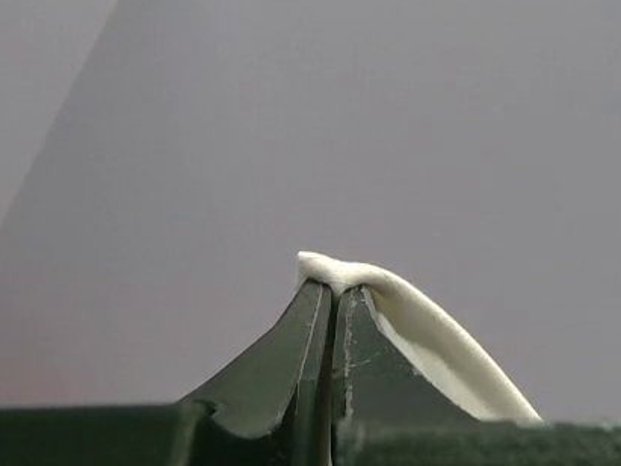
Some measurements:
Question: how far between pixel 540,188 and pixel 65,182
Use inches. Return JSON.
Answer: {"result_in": 24.4}

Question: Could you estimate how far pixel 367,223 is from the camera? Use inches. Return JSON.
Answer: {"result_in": 31.0}

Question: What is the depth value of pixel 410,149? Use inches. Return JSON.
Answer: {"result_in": 30.1}

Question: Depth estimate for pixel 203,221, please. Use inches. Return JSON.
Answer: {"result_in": 30.8}

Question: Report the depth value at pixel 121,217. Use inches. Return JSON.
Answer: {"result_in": 30.6}

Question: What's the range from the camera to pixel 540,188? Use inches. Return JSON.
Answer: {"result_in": 30.8}

